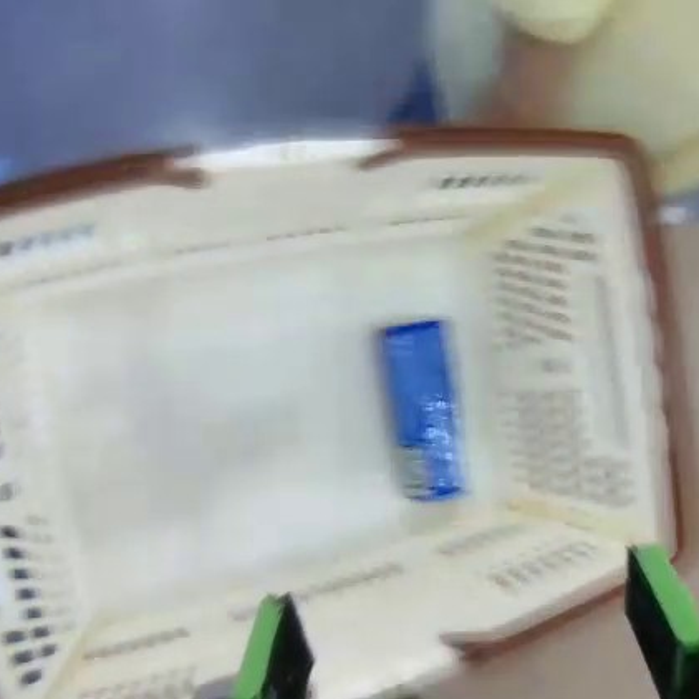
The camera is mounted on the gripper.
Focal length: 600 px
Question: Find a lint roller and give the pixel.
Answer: I don't see the lint roller anywhere in the frame.

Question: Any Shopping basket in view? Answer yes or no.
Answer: yes

